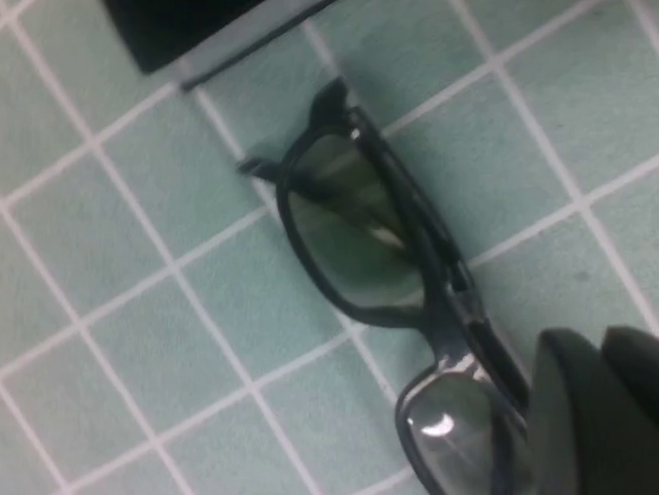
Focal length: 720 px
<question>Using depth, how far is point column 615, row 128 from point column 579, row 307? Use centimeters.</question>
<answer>Approximately 5.4 centimeters.</answer>
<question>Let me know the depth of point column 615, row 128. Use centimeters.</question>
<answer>Approximately 21.4 centimeters.</answer>
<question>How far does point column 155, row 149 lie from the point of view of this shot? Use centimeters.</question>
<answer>Approximately 22.6 centimeters.</answer>
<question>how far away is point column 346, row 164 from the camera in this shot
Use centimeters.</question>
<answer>Approximately 22.0 centimeters.</answer>
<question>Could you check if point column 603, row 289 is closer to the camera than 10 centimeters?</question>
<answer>Nope.</answer>
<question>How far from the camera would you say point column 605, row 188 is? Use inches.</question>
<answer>Approximately 8.5 inches.</answer>
